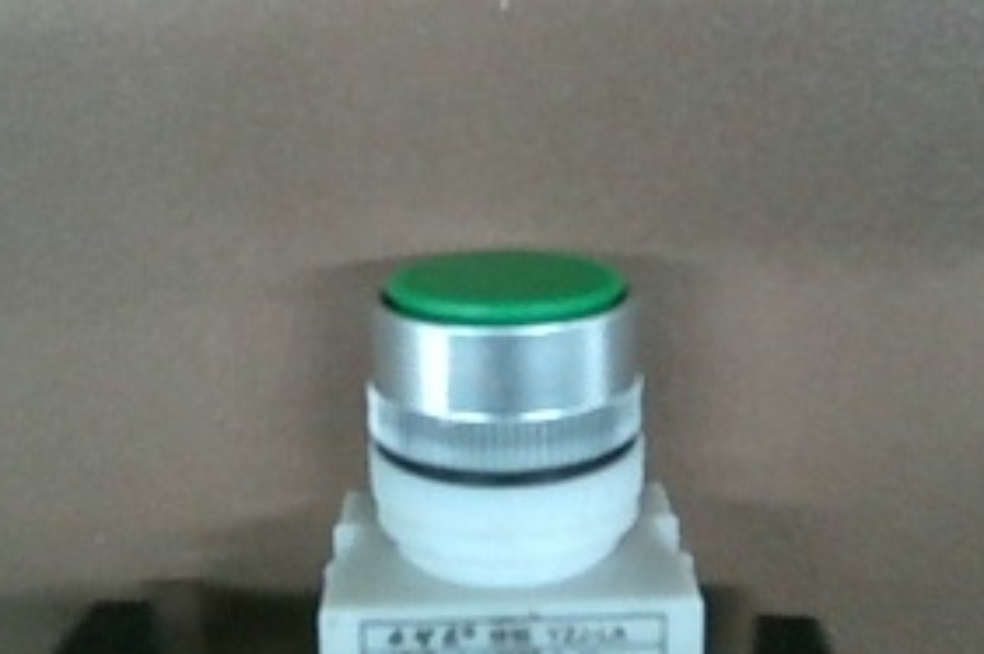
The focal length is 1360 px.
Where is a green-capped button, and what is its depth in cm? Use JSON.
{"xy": [502, 285], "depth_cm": 13.2}
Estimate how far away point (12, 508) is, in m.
0.148
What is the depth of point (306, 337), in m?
0.147
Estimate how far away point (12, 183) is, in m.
0.142
